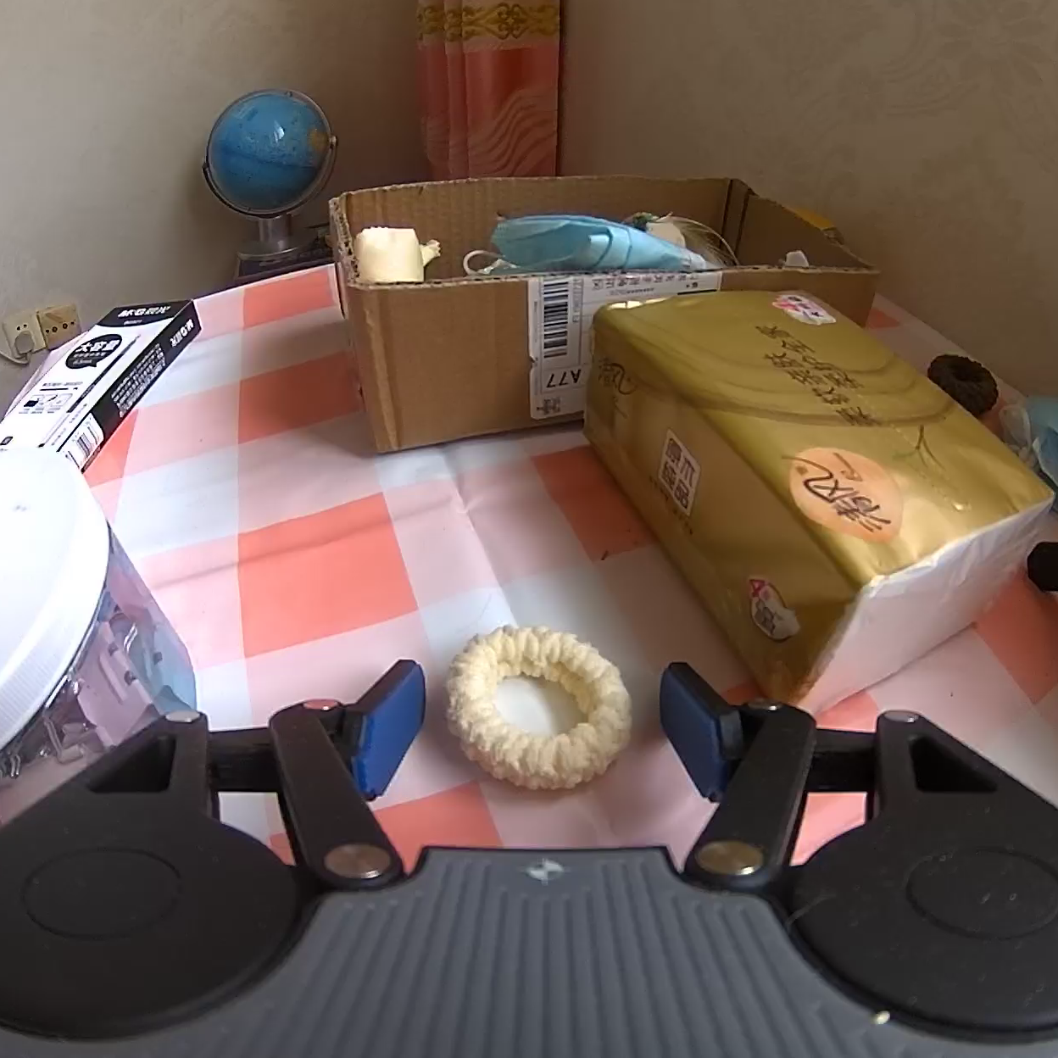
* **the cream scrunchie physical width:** 4.3cm
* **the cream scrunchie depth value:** 15.3cm
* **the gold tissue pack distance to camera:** 13.8cm
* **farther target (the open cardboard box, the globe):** the globe
